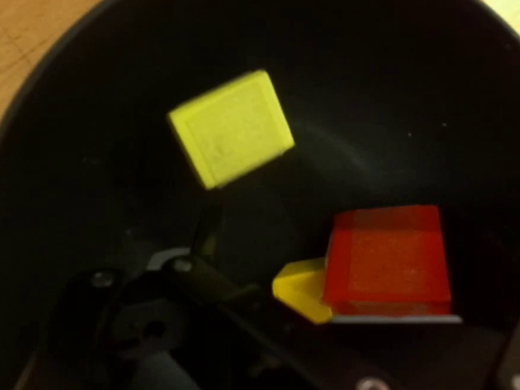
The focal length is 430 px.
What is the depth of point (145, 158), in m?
0.153
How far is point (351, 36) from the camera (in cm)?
14.7
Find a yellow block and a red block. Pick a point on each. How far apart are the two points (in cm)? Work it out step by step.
Yellow block: pixel (230, 126), depth ≈ 12.9 cm
Red block: pixel (387, 280), depth ≈ 14.1 cm
Offset in the image plane ≈ 7.0 cm
Depth offset = 14.1 - 12.9 = 1.2 cm
Straight-line distance = √(offset in the image plane² + depth offset²) = √(7.0² + 1.2²) = 7.1 cm
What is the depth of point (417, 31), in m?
0.142
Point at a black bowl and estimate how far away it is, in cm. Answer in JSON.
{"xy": [424, 109], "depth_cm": 16.3}
